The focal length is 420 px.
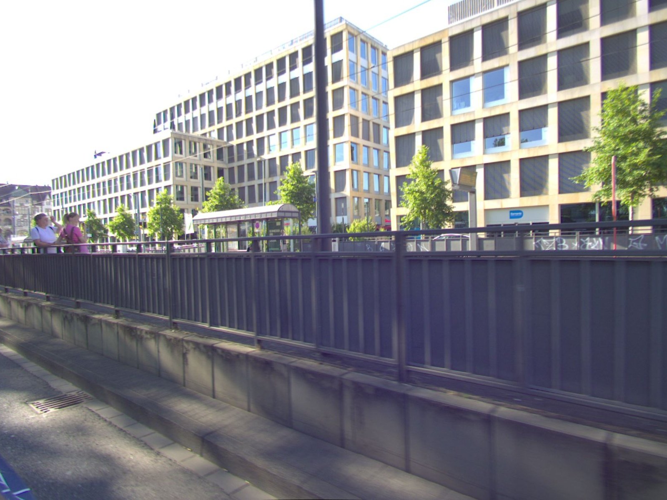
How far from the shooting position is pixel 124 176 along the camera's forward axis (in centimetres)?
7619

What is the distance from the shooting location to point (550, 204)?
32.0 metres

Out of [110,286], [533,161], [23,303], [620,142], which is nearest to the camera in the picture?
[110,286]

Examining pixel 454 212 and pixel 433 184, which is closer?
pixel 433 184

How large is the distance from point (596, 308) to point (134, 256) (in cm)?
459

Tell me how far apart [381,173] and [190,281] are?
61188mm

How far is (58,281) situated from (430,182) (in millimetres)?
26896

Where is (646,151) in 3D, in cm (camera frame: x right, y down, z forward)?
(1515, -463, 2075)

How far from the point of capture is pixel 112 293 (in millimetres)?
5295

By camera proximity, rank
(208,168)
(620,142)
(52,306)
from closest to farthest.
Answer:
(52,306) < (620,142) < (208,168)

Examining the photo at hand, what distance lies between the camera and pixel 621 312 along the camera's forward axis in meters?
1.95

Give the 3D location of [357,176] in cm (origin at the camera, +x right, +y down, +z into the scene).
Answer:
(337, -1027, 5944)

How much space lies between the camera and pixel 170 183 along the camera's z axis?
217 ft

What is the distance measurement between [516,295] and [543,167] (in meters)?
34.4

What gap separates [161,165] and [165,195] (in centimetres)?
1529

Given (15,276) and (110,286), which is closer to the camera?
(110,286)

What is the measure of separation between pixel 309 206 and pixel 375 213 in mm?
25958

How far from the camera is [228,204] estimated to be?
4709 centimetres

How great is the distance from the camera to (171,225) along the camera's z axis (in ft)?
180

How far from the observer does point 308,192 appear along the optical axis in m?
39.1

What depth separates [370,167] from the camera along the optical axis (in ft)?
202

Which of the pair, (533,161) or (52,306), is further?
(533,161)

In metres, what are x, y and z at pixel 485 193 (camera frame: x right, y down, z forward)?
(12.63, -4.60, 35.31)
